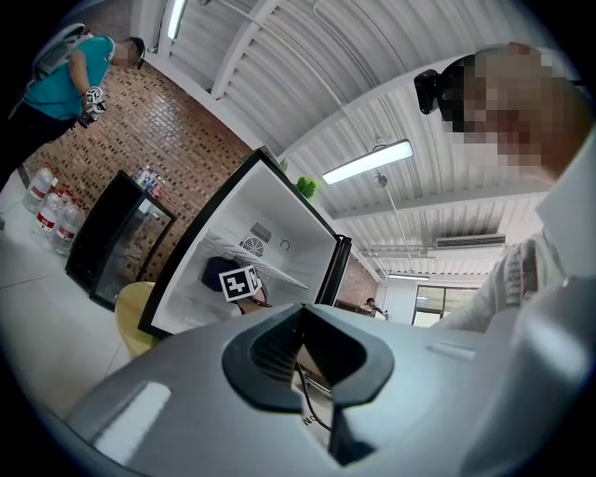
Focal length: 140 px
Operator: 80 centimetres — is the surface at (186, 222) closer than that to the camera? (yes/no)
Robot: no
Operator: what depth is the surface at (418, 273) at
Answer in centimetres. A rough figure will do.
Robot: Around 349 centimetres.
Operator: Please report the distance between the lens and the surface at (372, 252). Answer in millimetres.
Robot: Its depth is about 3577 millimetres.
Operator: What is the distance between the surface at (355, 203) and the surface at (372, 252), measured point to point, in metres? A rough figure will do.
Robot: Estimated: 1.66 metres.
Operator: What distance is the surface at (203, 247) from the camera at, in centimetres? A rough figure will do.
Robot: 39 centimetres.
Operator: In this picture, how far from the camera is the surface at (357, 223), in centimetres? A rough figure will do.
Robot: That's 308 centimetres.
